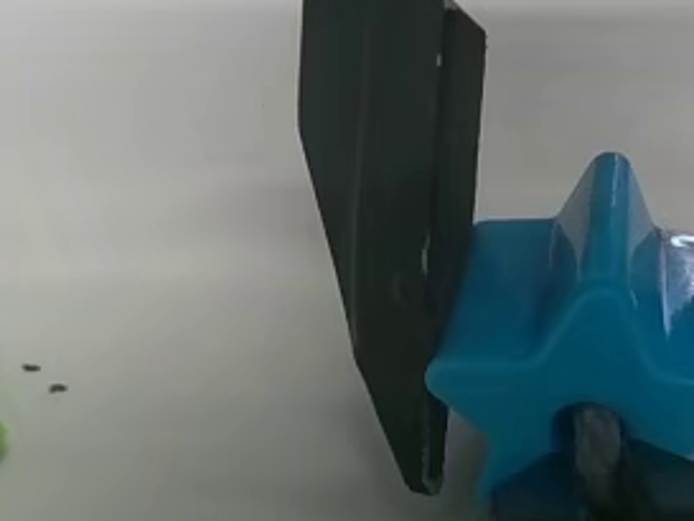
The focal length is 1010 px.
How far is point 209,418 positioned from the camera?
12.9cm

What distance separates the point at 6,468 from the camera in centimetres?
12.6

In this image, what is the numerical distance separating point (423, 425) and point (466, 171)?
27 mm

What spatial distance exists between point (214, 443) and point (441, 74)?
5.4 cm

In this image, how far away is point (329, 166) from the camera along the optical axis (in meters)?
0.103

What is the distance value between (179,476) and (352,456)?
2.0cm

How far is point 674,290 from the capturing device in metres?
0.097

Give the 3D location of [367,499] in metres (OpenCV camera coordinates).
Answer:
(0.002, 0.027, 0.114)

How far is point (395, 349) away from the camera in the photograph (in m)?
0.103

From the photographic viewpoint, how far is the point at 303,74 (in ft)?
0.334

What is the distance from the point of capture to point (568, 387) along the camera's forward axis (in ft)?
0.298

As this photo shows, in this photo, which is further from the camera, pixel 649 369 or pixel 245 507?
pixel 245 507

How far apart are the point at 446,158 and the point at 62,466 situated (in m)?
0.061

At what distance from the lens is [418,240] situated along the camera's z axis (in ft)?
0.330

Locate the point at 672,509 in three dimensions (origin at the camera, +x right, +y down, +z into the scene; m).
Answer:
(0.024, 0.018, 0.071)

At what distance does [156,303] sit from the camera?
5.86 inches

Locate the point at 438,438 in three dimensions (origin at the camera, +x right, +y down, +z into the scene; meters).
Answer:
(0.010, 0.019, 0.106)

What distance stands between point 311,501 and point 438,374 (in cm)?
3.0
